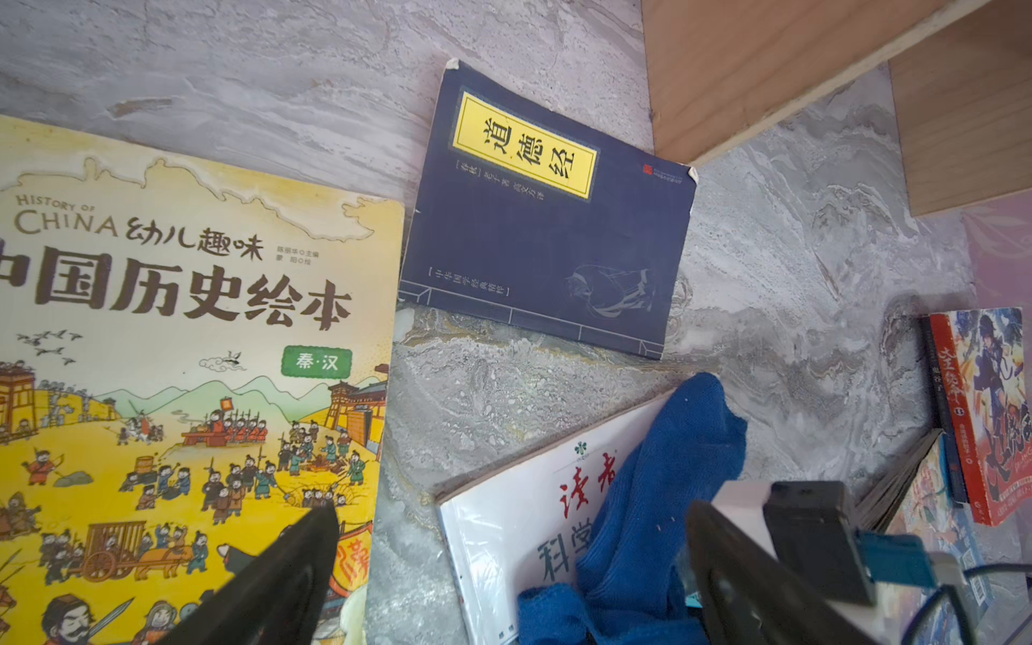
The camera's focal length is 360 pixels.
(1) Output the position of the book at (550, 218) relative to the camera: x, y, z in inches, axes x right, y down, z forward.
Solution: 0.9, -2.3, 9.0
